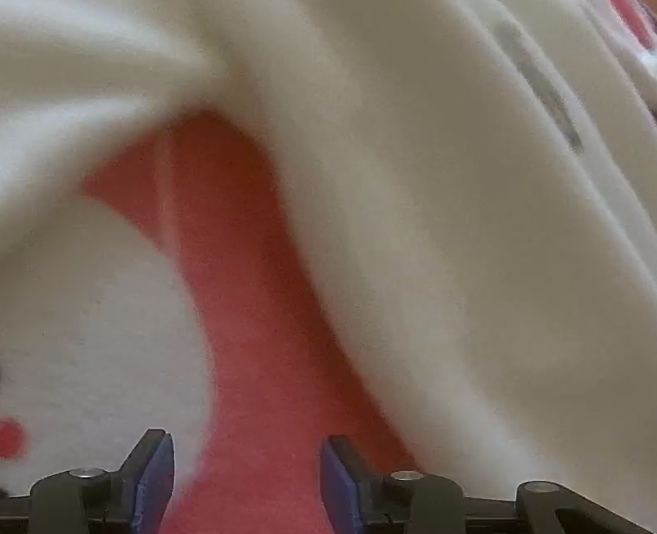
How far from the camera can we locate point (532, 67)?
0.350m

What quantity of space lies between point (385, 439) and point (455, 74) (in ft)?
0.502

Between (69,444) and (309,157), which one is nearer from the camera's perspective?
(69,444)

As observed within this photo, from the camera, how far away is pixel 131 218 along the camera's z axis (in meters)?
0.202

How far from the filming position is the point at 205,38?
9.09 inches

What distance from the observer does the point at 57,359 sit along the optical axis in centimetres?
17.4

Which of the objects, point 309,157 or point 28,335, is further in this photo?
point 309,157

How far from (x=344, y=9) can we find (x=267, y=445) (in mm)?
175

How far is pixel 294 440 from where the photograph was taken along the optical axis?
0.698ft

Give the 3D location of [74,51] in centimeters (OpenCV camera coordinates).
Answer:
(-8.8, -7.9, 19.8)

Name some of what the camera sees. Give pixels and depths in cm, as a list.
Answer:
- cream sweater (80,11): 20.4 cm

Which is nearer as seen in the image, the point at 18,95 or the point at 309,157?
the point at 18,95

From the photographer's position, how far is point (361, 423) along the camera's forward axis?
231 mm

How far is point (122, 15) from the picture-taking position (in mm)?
214

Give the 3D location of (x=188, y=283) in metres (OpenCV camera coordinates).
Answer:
(-0.048, 0.005, 0.207)

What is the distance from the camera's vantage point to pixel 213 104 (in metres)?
0.233

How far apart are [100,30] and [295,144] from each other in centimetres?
8.6

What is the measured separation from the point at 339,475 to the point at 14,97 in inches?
6.16
